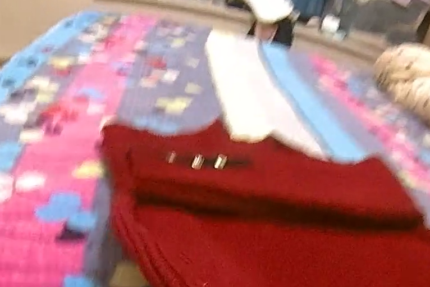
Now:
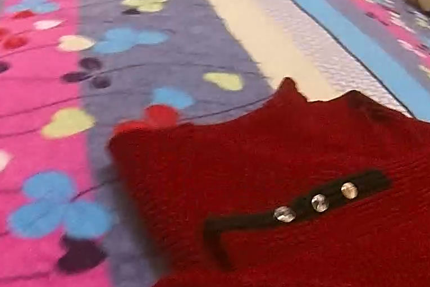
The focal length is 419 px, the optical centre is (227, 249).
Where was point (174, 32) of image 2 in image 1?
[186, 128]
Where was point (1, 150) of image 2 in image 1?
[43, 175]
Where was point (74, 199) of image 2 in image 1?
[79, 209]
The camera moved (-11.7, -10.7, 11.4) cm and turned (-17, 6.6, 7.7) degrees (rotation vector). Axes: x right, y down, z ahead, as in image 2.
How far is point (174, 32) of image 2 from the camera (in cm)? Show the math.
Match in image 1: (186, 128)
Lens distortion: too large to triangulate
Depth ≈ 47.4 cm
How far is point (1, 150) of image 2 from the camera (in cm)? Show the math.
Match in image 1: (43, 175)
Lens distortion: too large to triangulate
Depth ≈ 28.3 cm
